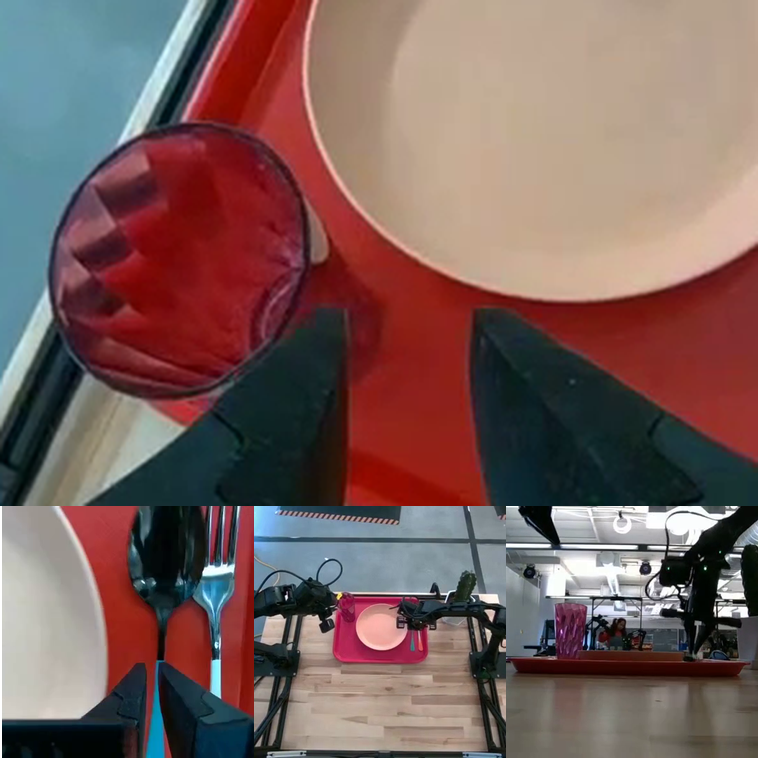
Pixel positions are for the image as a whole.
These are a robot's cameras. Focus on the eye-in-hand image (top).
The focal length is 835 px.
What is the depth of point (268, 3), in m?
0.459
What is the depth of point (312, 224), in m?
0.260
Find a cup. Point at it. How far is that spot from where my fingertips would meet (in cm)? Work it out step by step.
Where the fingertips would meet: at (419, 348), depth ≈ 11.0 cm
Cup: at (178, 258), depth ≈ 30.1 cm
Forward = object depth − fingertip depth = 30.1 − 11.0 = 19.1 cm
Right of the fingertips ≈ -6.9 cm
Down from the fingertips ≈ 0.1 cm
Straight-line distance = √(forward² + right² + down²) = √(19.1² + (-6.9)² + 0.1²) = 20.3 cm
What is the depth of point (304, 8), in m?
0.466
